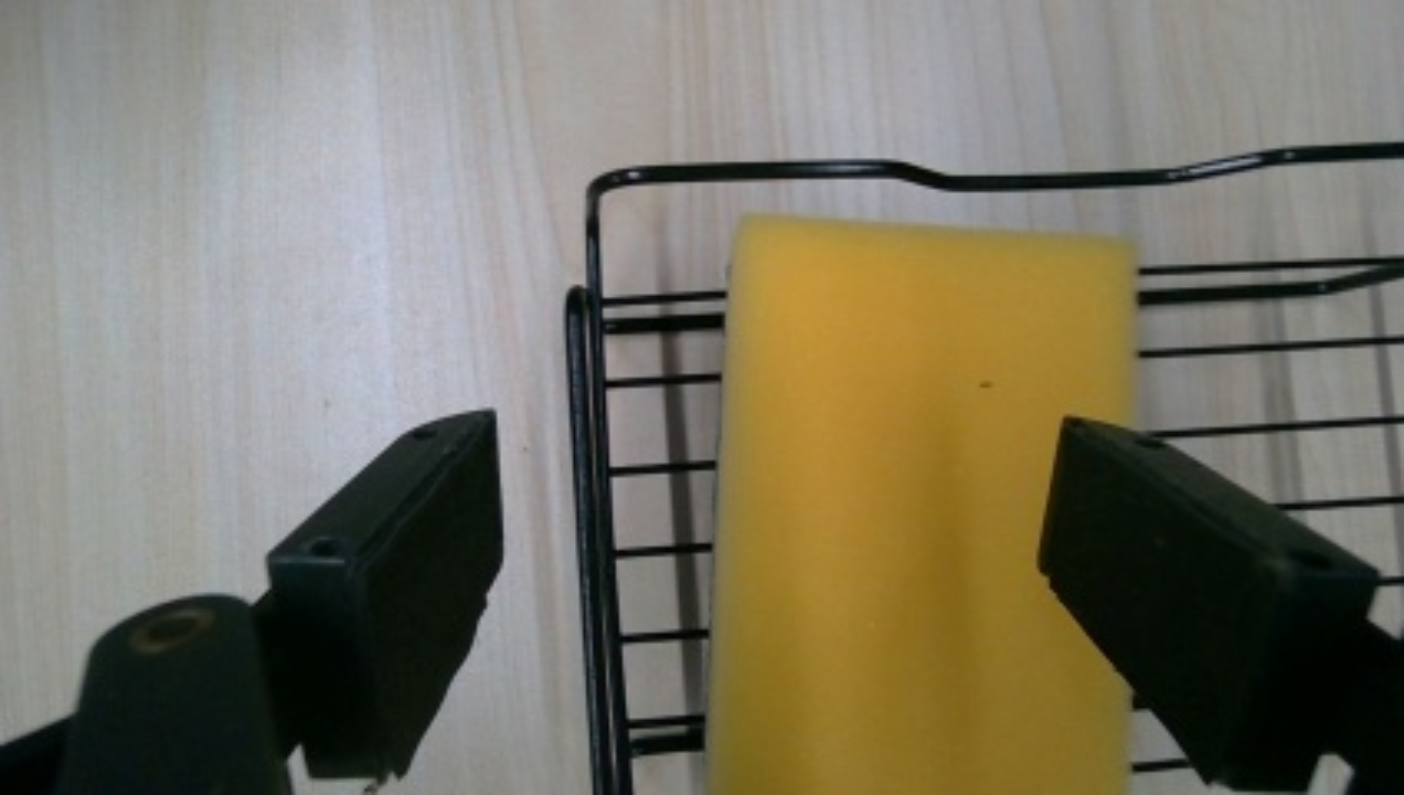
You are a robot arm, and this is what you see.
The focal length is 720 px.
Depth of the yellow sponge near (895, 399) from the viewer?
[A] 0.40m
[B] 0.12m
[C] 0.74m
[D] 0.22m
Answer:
B
